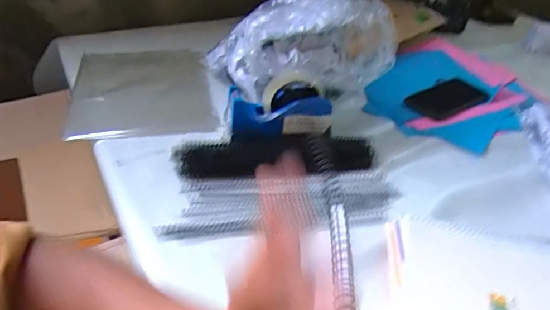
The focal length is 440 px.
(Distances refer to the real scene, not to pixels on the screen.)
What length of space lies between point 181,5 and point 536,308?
1.080 m

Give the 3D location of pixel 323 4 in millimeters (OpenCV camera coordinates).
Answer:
(72, -222, 657)

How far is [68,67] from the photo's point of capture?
969 millimetres

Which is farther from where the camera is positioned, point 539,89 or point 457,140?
point 539,89

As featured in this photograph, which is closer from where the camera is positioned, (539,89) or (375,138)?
(375,138)

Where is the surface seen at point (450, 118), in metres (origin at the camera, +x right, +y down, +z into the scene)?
(0.318, -0.066, 0.794)

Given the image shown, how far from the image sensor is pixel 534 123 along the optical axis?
2.344ft

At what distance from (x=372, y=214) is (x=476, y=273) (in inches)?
6.02

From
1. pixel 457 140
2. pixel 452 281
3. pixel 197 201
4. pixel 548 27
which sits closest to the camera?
pixel 452 281

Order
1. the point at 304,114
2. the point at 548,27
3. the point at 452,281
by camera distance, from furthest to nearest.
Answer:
the point at 548,27
the point at 304,114
the point at 452,281

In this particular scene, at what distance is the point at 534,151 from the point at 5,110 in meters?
0.936

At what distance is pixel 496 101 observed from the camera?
0.837 metres

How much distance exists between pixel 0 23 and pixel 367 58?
83.1 cm

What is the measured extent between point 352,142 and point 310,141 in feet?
0.209

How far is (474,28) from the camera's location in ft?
3.761

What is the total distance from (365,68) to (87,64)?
0.558 m

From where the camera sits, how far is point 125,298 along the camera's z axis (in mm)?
273

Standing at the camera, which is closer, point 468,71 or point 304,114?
point 304,114

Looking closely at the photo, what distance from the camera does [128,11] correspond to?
1136mm

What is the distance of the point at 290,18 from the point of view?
2.142 ft

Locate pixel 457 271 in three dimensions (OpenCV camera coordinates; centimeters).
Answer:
(19.4, 12.3, 46.5)

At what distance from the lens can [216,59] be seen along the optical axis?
2.679ft

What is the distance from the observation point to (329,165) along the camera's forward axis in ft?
2.172
